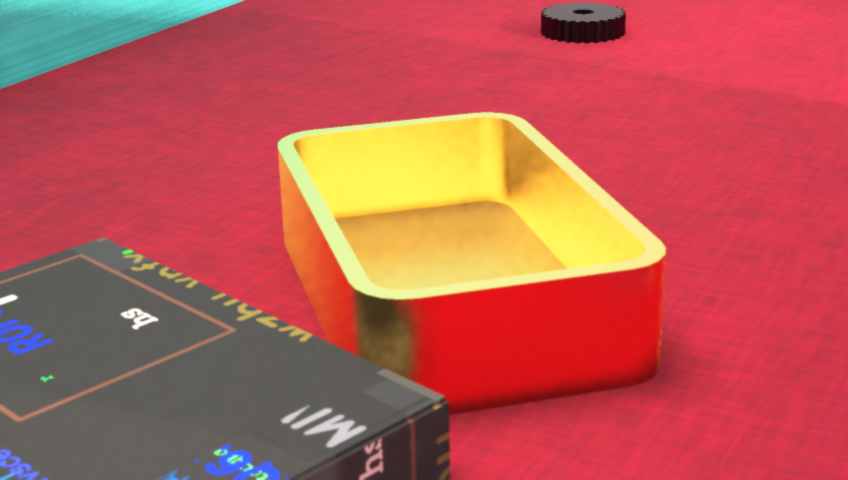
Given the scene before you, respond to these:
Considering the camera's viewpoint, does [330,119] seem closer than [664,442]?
No

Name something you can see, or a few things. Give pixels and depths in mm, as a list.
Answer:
- gear (583, 22): 603 mm

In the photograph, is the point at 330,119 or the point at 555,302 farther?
the point at 330,119

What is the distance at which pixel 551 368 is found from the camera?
30.9cm

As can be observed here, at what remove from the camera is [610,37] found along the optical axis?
1.995 ft

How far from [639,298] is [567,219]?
0.062 meters

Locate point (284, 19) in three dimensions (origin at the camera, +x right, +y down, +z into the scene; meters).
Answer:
(-0.068, -0.107, 0.660)

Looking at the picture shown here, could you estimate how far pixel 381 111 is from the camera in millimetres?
519

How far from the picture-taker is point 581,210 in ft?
1.169

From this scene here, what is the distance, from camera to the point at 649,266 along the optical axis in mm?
307

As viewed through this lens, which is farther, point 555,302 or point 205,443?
point 555,302

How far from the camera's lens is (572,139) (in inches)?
19.02

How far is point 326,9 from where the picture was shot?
2.222 ft

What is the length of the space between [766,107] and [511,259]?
7.03 inches

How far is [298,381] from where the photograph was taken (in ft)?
0.931

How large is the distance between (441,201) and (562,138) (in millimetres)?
84

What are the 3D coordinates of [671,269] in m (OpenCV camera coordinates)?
(0.069, 0.008, 0.378)

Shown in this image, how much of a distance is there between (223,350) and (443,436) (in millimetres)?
54
